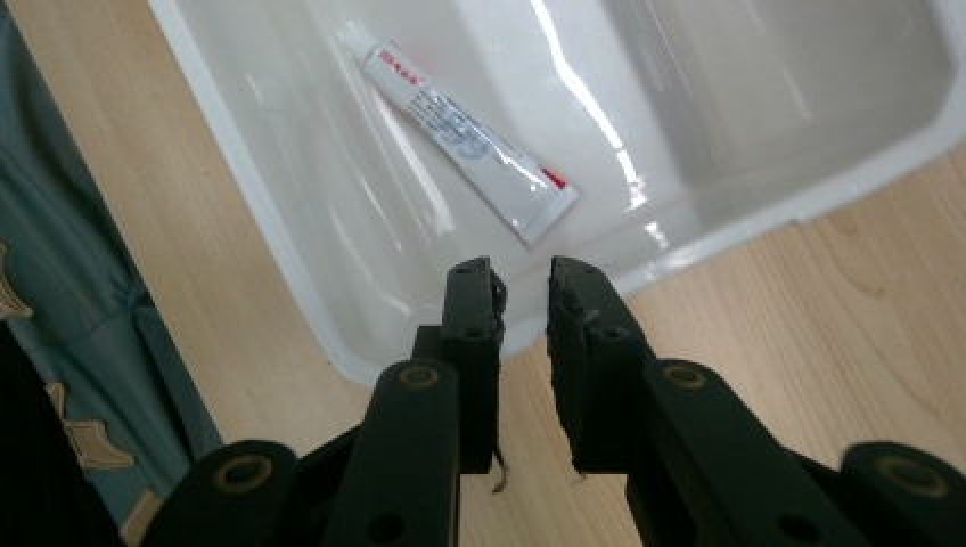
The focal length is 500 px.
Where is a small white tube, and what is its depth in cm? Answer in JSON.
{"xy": [463, 131], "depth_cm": 25.0}
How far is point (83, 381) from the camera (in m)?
0.345
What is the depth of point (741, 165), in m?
0.236
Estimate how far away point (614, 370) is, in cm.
7.7
